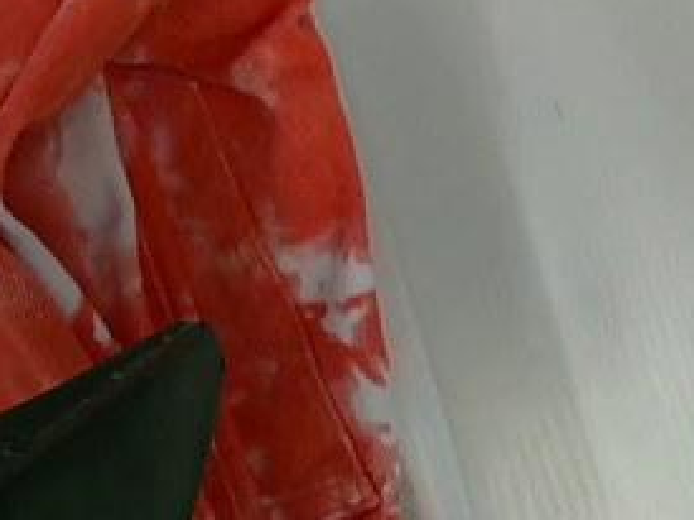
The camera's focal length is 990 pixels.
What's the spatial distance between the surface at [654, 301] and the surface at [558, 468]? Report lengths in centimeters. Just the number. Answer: 7.3
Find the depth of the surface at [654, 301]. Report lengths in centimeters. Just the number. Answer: 36.8
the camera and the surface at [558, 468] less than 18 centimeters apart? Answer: No
